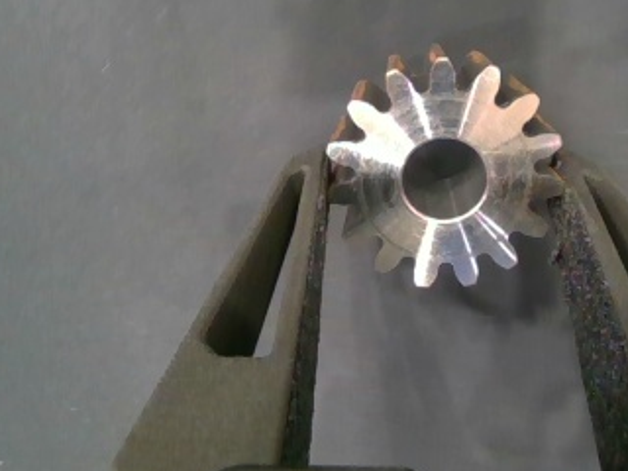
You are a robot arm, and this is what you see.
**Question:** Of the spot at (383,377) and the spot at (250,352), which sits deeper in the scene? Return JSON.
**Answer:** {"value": "spot at (383,377)"}

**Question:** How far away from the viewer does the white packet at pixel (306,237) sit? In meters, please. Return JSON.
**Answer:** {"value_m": null}

